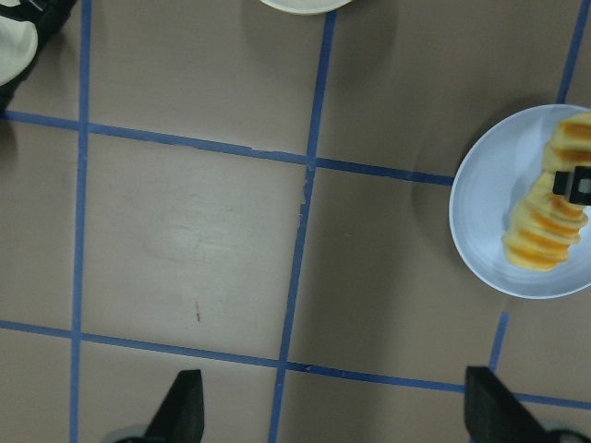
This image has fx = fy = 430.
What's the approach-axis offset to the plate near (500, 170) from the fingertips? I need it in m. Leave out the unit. 0.299
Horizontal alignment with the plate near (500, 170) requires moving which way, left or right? right
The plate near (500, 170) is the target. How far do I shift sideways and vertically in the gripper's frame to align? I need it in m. 0.196 right and 0.080 up
